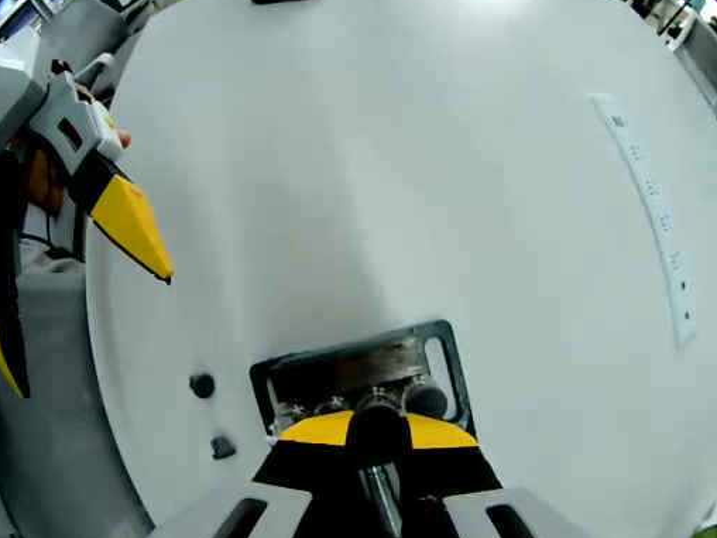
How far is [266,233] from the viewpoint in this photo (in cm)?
20.3

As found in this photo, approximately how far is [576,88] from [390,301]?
31.6 cm

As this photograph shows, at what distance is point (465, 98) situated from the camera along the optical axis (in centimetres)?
21.8

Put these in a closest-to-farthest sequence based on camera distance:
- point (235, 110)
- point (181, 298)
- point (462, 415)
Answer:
point (462, 415), point (181, 298), point (235, 110)

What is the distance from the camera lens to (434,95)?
21.9cm

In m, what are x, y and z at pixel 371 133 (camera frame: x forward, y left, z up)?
(0.214, -0.010, 0.104)

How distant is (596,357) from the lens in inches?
6.90

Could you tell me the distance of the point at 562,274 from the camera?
18.8cm

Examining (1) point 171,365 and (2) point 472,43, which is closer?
(1) point 171,365

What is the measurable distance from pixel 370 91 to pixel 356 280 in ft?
0.528

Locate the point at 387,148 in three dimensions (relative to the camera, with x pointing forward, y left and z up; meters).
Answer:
(0.211, -0.021, 0.090)

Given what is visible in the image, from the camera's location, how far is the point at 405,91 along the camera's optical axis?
221mm

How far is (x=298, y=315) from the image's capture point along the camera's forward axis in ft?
0.630

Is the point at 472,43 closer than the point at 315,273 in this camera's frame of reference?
No

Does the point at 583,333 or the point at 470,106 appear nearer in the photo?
the point at 583,333

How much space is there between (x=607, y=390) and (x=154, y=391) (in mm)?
372

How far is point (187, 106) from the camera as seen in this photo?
0.762 ft

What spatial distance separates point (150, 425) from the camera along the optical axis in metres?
0.181

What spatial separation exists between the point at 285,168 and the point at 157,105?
19.9 cm

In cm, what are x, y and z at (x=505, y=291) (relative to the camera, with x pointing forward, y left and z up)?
(18.9, -10.1, -1.5)

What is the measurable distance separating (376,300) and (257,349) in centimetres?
8.7

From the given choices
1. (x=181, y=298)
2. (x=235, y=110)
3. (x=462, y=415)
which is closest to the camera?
(x=462, y=415)

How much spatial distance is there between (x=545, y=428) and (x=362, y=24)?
41.1 cm
